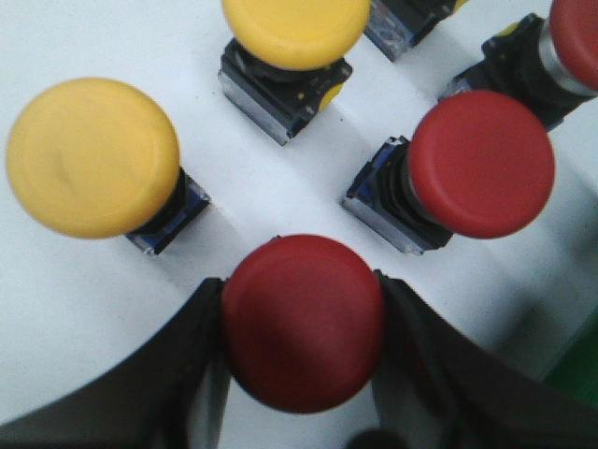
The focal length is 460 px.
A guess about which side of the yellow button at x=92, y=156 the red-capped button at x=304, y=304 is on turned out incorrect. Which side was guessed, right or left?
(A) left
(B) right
A
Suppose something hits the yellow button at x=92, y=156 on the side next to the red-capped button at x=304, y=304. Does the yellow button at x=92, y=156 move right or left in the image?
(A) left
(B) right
A
